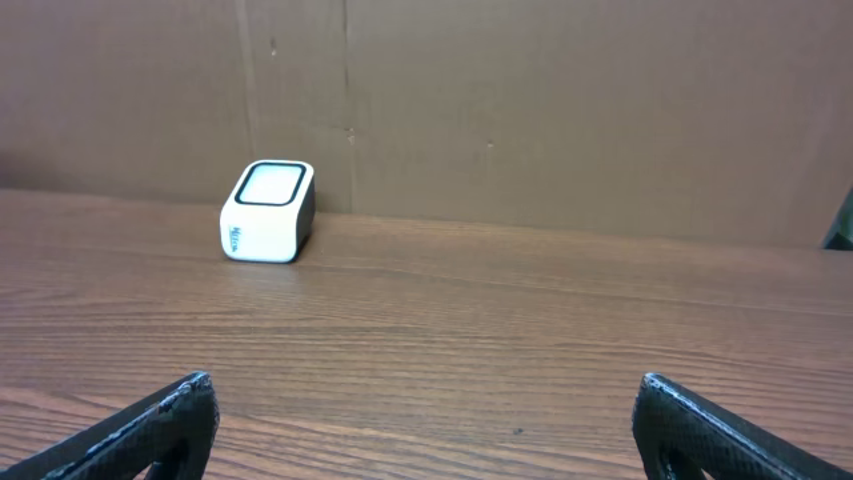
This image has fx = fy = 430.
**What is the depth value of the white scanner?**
Maybe 491 mm.

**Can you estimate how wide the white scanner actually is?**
Close to 103 mm.

